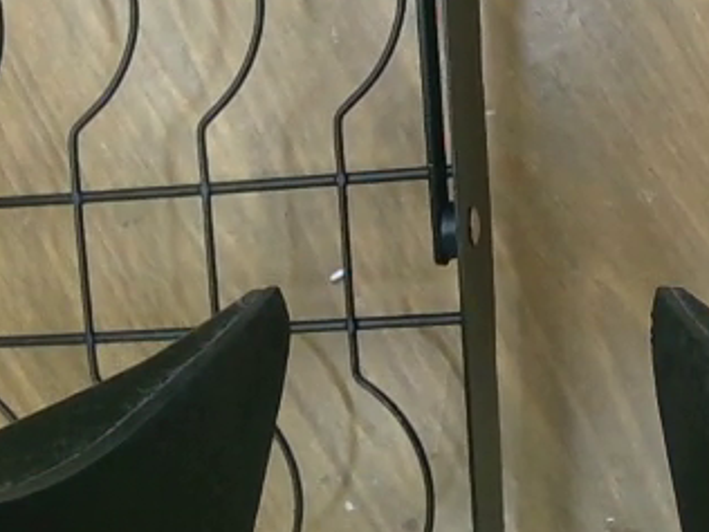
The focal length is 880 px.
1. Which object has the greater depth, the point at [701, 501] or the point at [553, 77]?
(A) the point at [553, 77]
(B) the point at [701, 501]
A
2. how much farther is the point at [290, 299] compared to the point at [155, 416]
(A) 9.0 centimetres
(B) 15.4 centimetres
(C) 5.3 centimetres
B
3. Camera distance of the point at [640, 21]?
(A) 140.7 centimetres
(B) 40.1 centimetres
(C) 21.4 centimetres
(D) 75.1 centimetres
C
